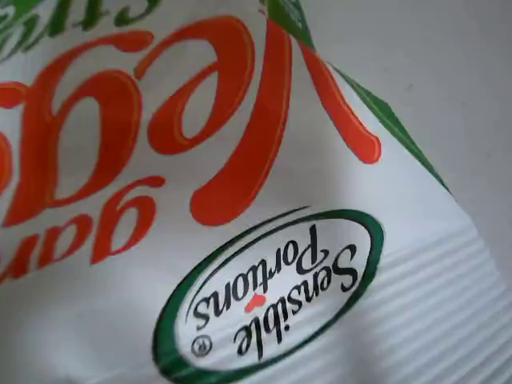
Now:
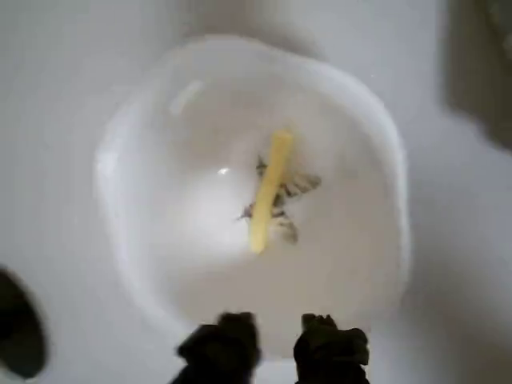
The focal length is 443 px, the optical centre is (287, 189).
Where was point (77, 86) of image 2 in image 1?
out of view
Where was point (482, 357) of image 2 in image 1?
out of view
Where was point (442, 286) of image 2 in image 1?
out of view
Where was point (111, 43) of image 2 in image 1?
out of view
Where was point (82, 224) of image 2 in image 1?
out of view
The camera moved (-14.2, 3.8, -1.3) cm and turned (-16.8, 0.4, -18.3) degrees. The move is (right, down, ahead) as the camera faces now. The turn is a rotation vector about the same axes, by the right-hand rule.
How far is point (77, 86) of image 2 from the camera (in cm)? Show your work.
In image 1: out of view, so can't triangulate
Estimated depth ≈ 27.2 cm
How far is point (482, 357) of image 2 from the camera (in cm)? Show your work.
In image 1: out of view, so can't triangulate
Estimated depth ≈ 19.1 cm
